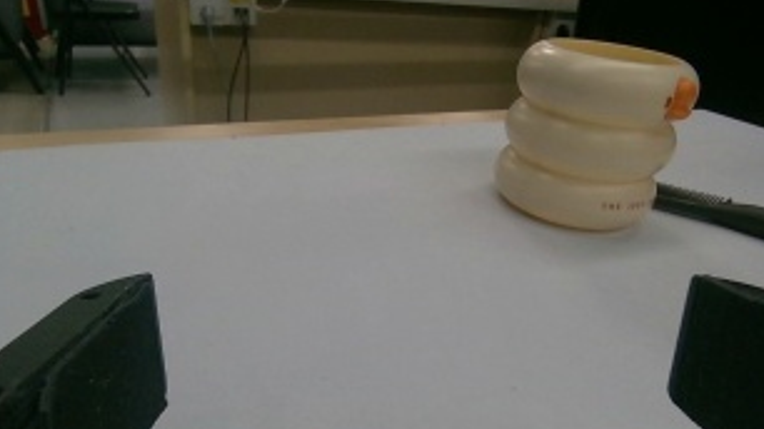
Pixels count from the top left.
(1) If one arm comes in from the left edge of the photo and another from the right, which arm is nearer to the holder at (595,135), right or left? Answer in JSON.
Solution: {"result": "right"}
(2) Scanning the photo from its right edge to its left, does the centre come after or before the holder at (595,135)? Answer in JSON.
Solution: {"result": "after"}
